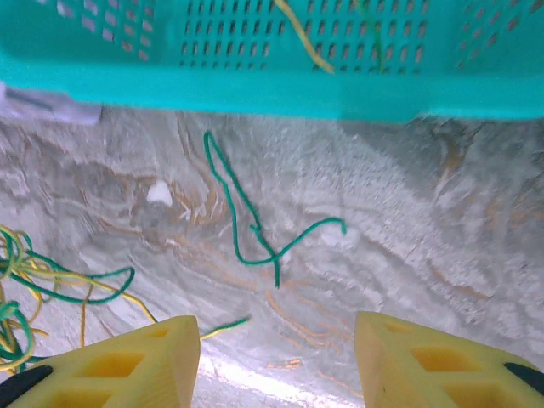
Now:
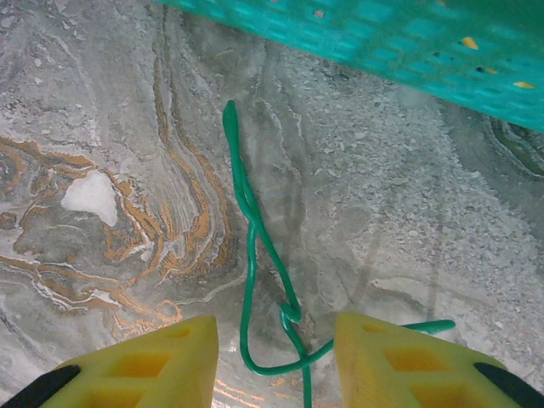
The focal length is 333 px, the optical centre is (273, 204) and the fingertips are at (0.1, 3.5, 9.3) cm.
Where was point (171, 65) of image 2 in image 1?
[185, 121]
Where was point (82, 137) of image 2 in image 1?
[151, 165]
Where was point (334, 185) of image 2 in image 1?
[275, 161]
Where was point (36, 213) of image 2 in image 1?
[137, 206]
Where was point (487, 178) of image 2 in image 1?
[363, 137]
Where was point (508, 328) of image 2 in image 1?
[394, 223]
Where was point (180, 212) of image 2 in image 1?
[201, 192]
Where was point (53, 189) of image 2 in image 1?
[142, 193]
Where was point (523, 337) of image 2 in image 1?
[404, 227]
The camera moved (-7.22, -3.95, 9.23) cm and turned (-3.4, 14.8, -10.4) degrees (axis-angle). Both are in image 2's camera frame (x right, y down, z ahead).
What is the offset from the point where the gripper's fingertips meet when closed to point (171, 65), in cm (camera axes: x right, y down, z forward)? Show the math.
Same point in image 1: (185, 121)
Lens distortion: small
Corrected for the turn = (185, 121) rotated by (3.4, -14.8, 10.4) degrees = (103, 65)
Shift in x = 103 - 171 = -68 px
Pixels from centre = 103 - 273 = -170 px
Depth = (focal length * move right - pixels from centre * move ahead) / shift = (333 * (-7.22) - (-170) * 9.23) / (-68) = (-2404.26 - (-1569.1)) / (-68) = -835.16 / (-68) = 12.3 cm
Right of the camera = (x - centre x) * depth / focal length = (171 - 273) * 12.3 / 333 = -3.8 cm
Down from the camera = (y - centre y) * depth / focal length = (65 - 204) * 12.3 / 333 = -5.1 cm
From the fingertips = (right, down, depth) - fingertips = (-3.8, -5.1, 12.3) - (0.1, 3.5, 9.3) = (-3.9, -8.6, 3.0) cm
Between the fingers? no
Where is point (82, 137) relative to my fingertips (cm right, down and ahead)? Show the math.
Same point in image 1: (151, 165)
Lens distortion: small
Corrected for the turn = (151, 165) rotated by (3.4, -14.8, 10.4) degrees = (52, 104)
Shift in y = 104 - 137 = -33 px
Pixels from centre = 104 - 204 = -100 px
Depth = (focal length * move down - pixels from centre * move ahead) / shift = (333 * (-3.95) - (-100) * 9.23) / (-33) = (-1315.35 - (-923)) / (-33) = -392.35 / (-33) = 11.9 cm
Right of the camera = (x - centre x) * depth / focal length = (82 - 273) * 11.9 / 333 = -6.8 cm
Down from the camera = (y - centre y) * depth / focal length = (137 - 204) * 11.9 / 333 = -2.4 cm
From the fingertips = (right, down, depth) - fingertips = (-6.8, -2.4, 11.9) - (0.1, 3.5, 9.3) = (-6.9, -5.9, 2.6) cm
Between the fingers? no
